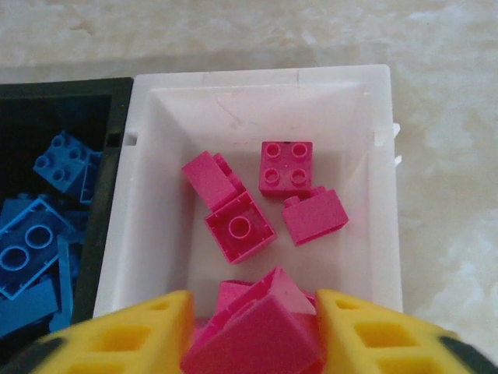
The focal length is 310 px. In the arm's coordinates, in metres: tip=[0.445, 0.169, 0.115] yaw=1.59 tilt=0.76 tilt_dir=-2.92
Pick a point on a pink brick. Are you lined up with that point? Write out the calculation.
Pink brick: pixel (261, 343)
Going straight down, the gripper lands at: (251, 306)
Gap right in the picture: about 0.004 m
Gap up in the picture: about -0.008 m
Picture right, in the arm's axes = (cos(yaw), sin(yaw)) = (cos(1.59), sin(1.59)) = (-0.019, 1.000)
Picture up, in the arm's axes = (-sin(yaw), cos(yaw)) = (-1.000, -0.019)
Move = gap right * picture right + gap up * picture up = 0.004 * (-0.019, 1.000) + (-0.008) * (-1.000, -0.019) = (0.008, 0.004) m
Target = tip + move = (0.445, 0.169) + (0.008, 0.004) = (0.453, 0.173) m
Length of the move = sqrt(0.008^2 + 0.004^2) = 0.009 m
Lined up (within 0.02 m)? 0.009 < 0.02, so yes
